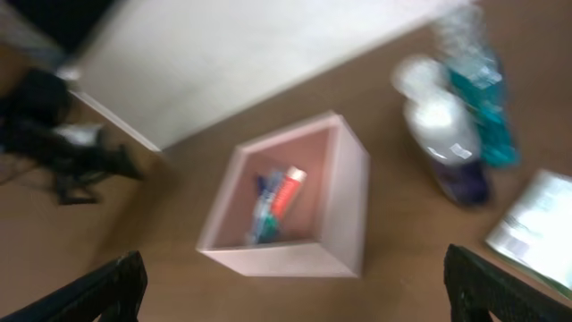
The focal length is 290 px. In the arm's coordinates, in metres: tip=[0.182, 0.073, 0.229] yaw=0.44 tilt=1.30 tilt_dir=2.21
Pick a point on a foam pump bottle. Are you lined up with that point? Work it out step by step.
Foam pump bottle: pixel (438, 117)
Spot straight below the gripper: below the picture
Error right in the picture ≈ 0.076 m
Error up in the picture ≈ 0.154 m
Picture right, in the arm's axes = (cos(yaw), sin(yaw)) = (cos(0.44), sin(0.44)) = (0.905, 0.426)
Picture up, in the arm's axes = (-sin(yaw), cos(yaw)) = (-0.426, 0.905)
Move = error right × picture right + error up × picture up = 0.076 × (0.905, 0.426) + 0.154 × (-0.426, 0.905) = (0.003, 0.172) m
Target = tip + move = (0.182, 0.073) + (0.003, 0.172) = (0.185, 0.245) m
Distance to move = √(0.003² + 0.172²) = 0.172 m
Lined up (within 0.02 m)? 0.172 ≥ 0.02, so no
